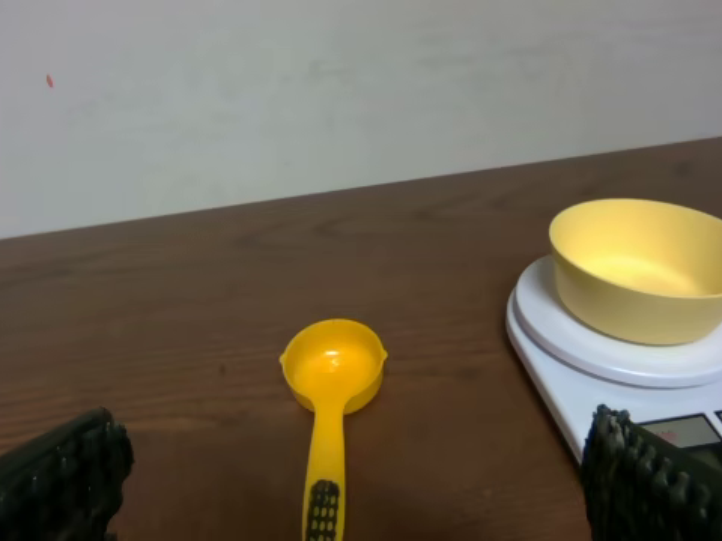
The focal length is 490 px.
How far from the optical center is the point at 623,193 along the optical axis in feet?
1.803

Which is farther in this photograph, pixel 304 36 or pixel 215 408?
pixel 304 36

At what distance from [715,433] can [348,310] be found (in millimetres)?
252

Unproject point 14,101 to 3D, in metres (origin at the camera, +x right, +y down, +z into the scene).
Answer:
(-0.360, -0.175, 0.502)

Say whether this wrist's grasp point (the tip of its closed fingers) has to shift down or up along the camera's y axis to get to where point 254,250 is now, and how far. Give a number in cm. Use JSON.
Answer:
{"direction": "up", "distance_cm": 5.5}

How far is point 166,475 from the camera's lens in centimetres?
28.1

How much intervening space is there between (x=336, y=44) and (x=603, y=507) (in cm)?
53.2

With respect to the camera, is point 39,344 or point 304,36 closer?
point 39,344

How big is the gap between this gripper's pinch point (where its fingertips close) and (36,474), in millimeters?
53

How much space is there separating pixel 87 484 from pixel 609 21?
26.83 inches

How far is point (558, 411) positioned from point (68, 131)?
547mm

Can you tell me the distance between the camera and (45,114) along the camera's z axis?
1.687ft

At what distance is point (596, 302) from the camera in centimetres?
28.6

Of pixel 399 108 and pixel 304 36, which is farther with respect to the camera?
pixel 399 108

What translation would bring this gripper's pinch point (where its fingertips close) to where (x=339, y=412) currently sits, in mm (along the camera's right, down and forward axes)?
(-12, 50, 193)

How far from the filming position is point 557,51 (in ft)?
1.896

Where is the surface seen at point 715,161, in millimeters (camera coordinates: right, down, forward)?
(442, -136, 604)

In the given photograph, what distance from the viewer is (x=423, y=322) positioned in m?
0.383

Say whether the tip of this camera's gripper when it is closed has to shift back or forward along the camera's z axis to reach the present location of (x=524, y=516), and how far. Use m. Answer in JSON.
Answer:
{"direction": "forward", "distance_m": 0.149}

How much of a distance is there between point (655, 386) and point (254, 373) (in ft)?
0.830

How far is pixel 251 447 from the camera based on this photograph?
0.294 m

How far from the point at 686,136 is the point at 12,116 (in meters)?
0.834

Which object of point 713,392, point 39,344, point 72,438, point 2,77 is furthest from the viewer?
point 2,77

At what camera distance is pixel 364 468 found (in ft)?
0.906

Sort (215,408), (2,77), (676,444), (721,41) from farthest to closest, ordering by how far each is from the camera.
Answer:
(721,41)
(2,77)
(215,408)
(676,444)

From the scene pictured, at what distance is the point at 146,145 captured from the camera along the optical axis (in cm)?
54.8

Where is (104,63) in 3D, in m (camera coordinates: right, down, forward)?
(-0.264, -0.213, 0.500)
